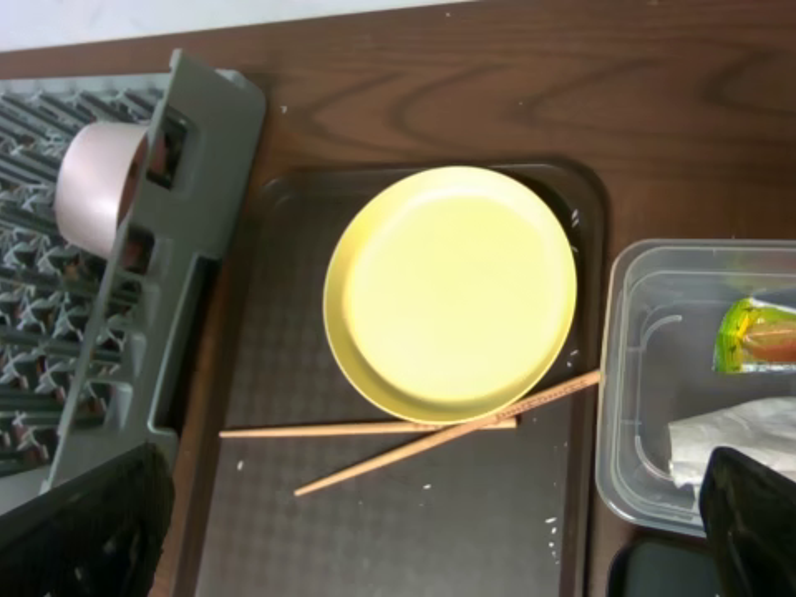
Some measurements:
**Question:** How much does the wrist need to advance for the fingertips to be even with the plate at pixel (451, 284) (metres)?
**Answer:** 0.291 metres

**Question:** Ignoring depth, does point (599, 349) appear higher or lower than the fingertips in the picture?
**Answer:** higher

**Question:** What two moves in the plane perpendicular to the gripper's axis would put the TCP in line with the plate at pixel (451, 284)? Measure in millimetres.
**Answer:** 14 millimetres to the right / 85 millimetres down

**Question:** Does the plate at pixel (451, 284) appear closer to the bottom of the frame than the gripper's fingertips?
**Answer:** no

